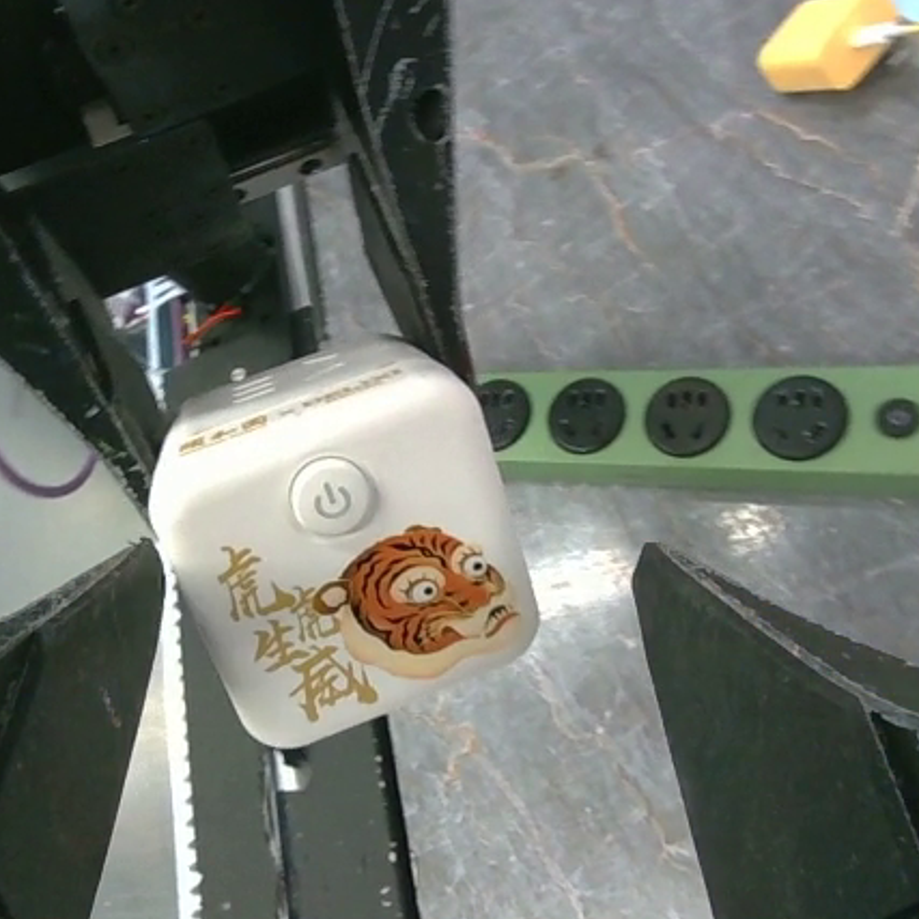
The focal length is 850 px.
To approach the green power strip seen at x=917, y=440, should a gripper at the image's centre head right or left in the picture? Right.
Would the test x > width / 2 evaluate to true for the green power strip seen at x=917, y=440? Yes.
